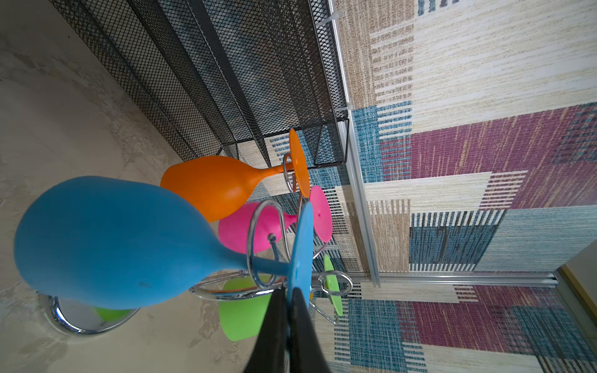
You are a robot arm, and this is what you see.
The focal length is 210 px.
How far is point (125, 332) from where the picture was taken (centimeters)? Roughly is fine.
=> Roughly 34 centimeters.
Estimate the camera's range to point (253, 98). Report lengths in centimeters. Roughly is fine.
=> Roughly 45 centimeters.
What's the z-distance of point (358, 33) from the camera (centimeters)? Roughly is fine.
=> Roughly 34 centimeters.
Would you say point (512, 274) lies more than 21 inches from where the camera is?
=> Yes.
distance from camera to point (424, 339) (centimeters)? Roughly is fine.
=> Roughly 75 centimeters.
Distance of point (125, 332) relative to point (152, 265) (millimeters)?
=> Roughly 350 millimeters.
